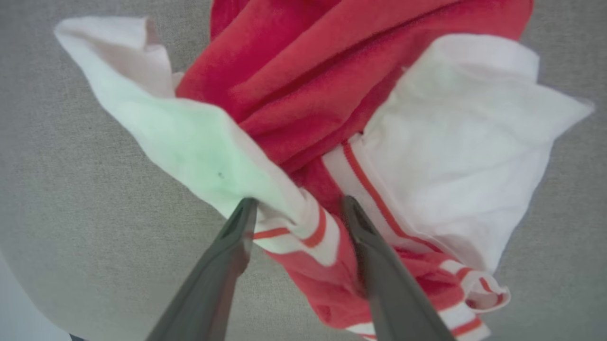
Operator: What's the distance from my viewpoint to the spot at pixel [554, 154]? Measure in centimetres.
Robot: 13.4cm
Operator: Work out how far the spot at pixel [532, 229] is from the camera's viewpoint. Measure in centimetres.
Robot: 15.1cm
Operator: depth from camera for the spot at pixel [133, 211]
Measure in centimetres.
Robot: 18.0cm
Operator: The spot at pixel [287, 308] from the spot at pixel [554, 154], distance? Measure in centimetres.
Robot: 21.9cm
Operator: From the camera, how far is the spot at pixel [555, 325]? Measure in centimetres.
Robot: 18.1cm
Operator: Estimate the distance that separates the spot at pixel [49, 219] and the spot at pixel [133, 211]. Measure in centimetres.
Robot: 9.9cm
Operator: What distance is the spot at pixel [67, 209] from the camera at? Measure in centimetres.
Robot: 19.0cm
